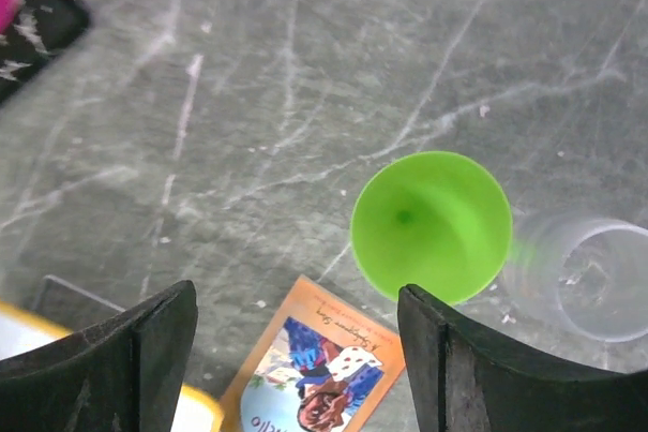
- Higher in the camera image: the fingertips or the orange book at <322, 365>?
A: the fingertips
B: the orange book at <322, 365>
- A
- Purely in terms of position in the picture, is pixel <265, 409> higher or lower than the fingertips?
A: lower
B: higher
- A
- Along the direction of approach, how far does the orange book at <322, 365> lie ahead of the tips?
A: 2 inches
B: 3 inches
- B
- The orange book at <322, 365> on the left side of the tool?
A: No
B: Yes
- A
